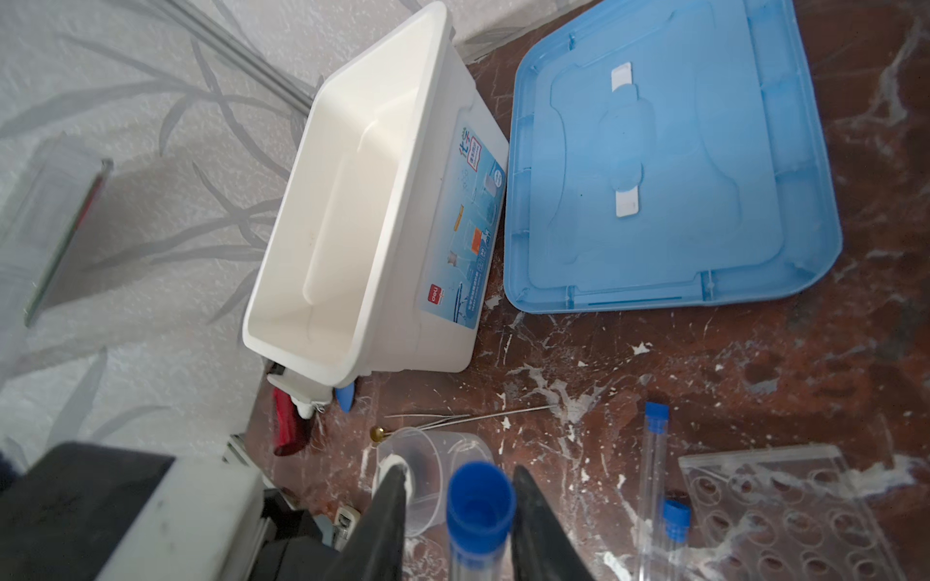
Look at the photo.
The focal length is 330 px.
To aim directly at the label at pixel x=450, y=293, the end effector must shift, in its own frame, down.
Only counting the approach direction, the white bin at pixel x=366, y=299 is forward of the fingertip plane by 15.3 centimetres.
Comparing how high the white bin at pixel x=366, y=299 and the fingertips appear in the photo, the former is higher.
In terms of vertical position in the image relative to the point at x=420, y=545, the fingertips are further up.
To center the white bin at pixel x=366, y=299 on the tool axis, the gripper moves 6.1 centimetres left and 2.5 centimetres down.
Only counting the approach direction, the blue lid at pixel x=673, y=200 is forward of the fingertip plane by 22.3 centimetres.
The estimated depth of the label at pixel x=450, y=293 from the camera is 32.7 centimetres.
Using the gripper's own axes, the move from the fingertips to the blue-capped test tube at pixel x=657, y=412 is 15.8 centimetres right, 10.1 centimetres down and 12.1 centimetres forward.
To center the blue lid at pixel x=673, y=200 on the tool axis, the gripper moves 19.5 centimetres right and 2.7 centimetres up.
